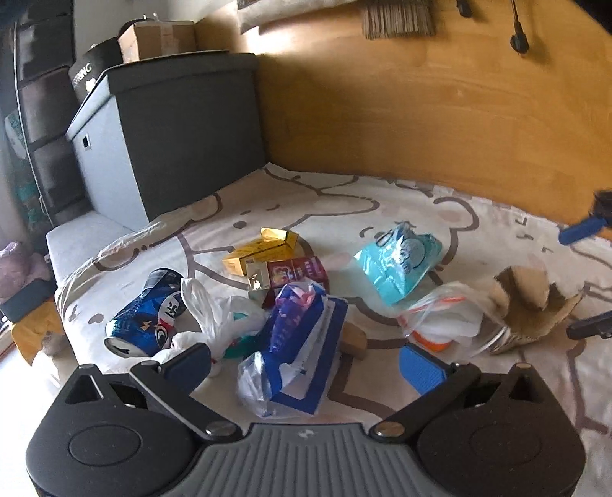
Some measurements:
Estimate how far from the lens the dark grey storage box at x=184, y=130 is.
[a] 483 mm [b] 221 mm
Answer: a
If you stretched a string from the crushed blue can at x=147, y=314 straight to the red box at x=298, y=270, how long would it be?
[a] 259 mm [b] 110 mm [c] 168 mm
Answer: c
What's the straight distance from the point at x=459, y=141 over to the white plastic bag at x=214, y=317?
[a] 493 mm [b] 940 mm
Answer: a
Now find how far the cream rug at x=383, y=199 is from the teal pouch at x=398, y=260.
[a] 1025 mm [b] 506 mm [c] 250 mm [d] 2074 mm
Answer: c
